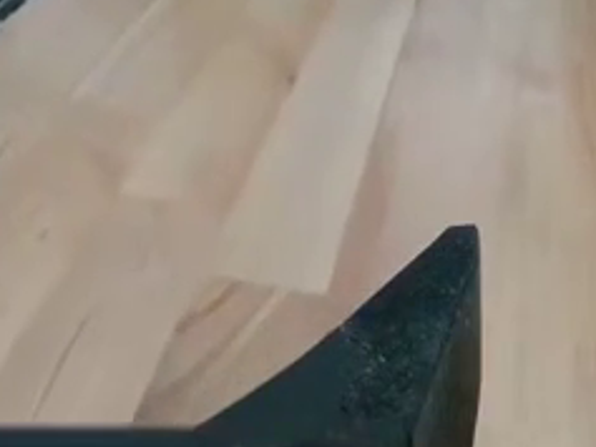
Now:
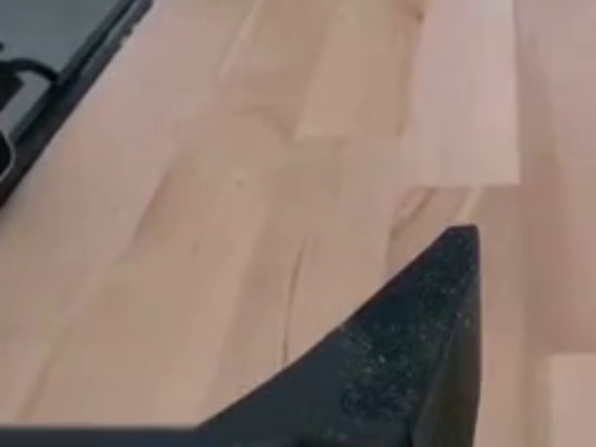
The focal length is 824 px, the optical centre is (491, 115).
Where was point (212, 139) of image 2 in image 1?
[33, 176]
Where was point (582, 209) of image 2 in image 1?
hidden
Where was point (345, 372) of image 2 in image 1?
on the gripper
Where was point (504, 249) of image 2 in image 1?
hidden
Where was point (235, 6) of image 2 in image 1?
[110, 23]
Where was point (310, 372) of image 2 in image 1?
on the gripper
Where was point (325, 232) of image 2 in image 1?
[112, 309]
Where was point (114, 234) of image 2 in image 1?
out of view
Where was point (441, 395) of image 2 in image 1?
on the gripper
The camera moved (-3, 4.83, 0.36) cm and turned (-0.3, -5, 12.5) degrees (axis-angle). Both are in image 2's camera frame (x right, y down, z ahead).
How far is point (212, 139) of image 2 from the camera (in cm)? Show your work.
Same point in image 1: (33, 176)
Lens distortion: small
Without the rotation = (33, 176) rotated by (0.3, 5, -12.5) degrees = (145, 255)
Parallax in y = 255 − 139 = 116 px
Pixels from centre = 255 − 115 = 140 px
Depth = (focal length × move down − pixels from centre × move ahead) ÷ parallax = (824 × 4.83 − 140 × 0.36) ÷ 116 = (3979.92 − 50.4) ÷ 116 = 3929.52 ÷ 116 = 33.9 cm
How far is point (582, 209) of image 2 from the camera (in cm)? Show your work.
Same point in image 1: hidden, so can't triangulate
Depth ≈ 29.1 cm
